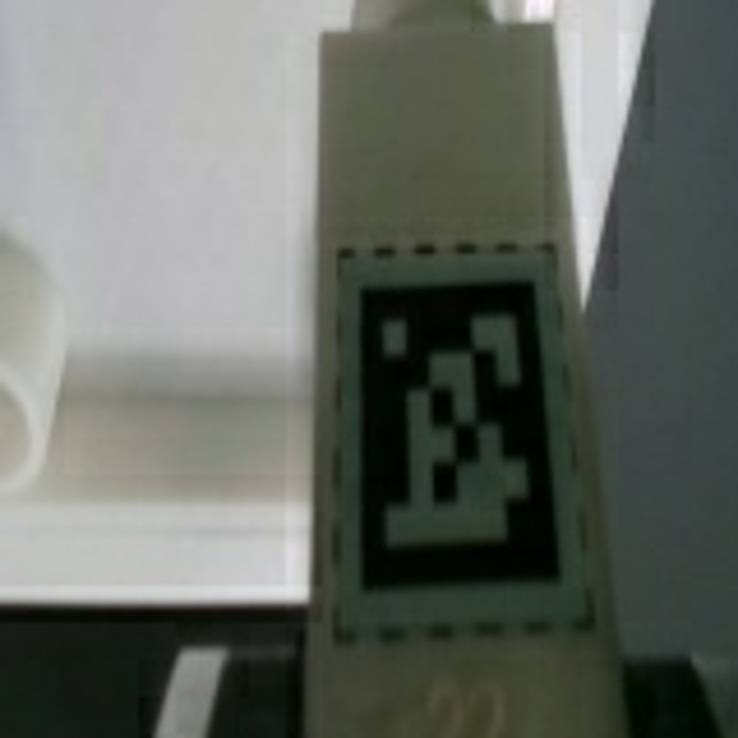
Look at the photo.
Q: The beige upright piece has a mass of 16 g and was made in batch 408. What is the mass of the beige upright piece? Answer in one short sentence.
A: The beige upright piece has a mass of 16 g.
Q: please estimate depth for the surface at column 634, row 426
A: about 25.8 centimeters
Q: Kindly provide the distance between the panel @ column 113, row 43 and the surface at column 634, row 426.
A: about 18.5 centimeters
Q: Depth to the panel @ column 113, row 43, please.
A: about 18.4 centimeters
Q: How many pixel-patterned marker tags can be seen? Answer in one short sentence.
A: There is one patterned marker tag.
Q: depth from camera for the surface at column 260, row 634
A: about 29.8 centimeters
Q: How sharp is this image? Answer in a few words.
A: Blurry and low resolution.
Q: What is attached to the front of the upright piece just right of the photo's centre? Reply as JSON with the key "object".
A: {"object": "black-and-white square-patterned marker tag"}
